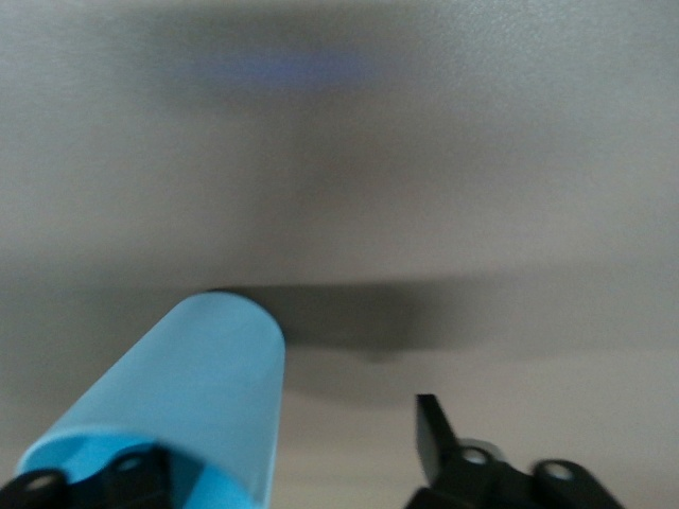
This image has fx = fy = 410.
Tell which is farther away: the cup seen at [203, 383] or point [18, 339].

Point [18, 339].

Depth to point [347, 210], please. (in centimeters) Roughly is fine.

It's 16 centimeters away.

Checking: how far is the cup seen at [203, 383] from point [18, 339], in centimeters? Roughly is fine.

~14 centimeters

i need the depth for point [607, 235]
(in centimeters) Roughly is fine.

Close to 16 centimeters.

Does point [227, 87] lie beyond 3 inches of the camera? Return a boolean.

true

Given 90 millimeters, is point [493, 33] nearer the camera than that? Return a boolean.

false

